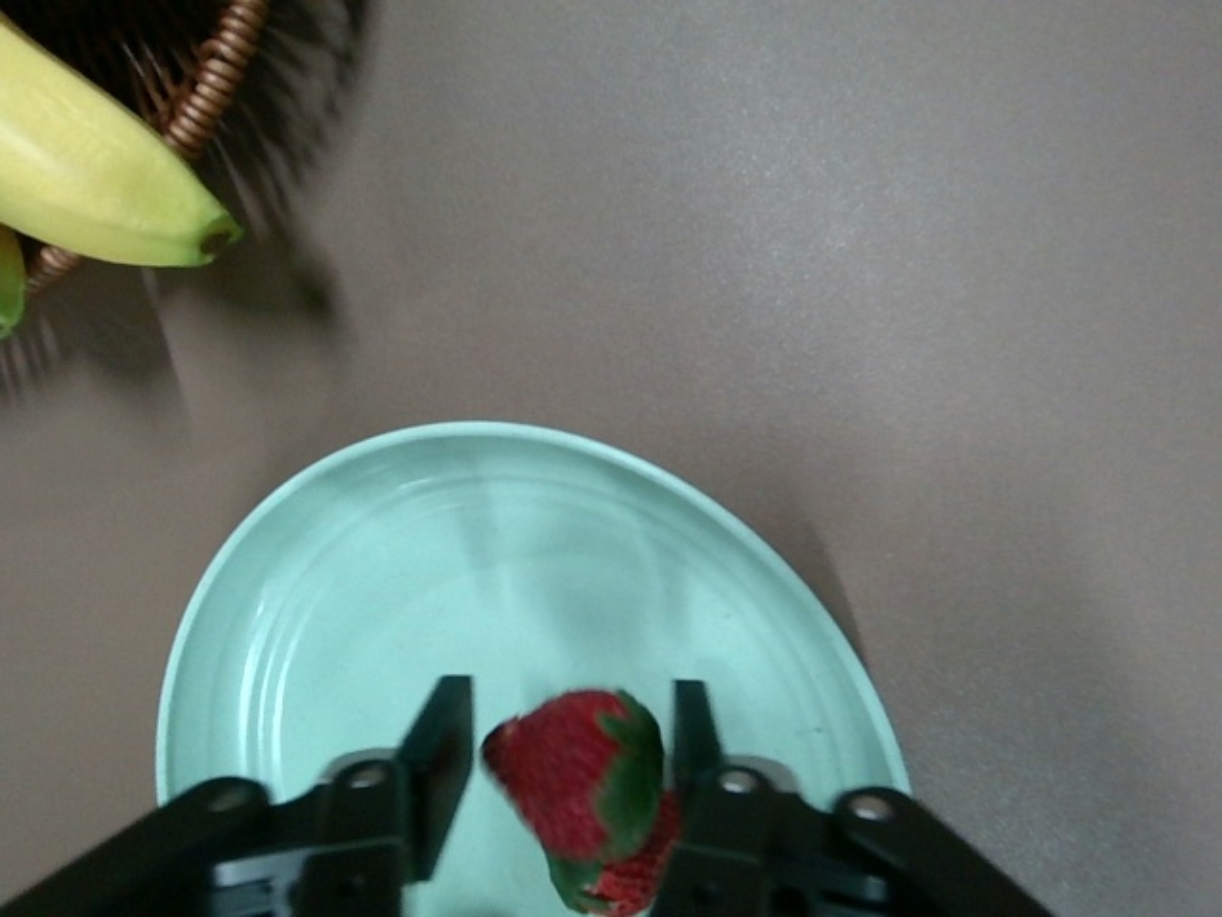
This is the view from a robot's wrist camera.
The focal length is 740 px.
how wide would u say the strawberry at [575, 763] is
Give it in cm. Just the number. 3.1
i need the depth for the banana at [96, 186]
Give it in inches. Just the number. 6.0
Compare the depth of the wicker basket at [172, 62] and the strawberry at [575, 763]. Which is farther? wicker basket
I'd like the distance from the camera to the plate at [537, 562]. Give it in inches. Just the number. 7.5
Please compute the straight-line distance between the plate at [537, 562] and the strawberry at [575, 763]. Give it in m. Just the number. 0.059
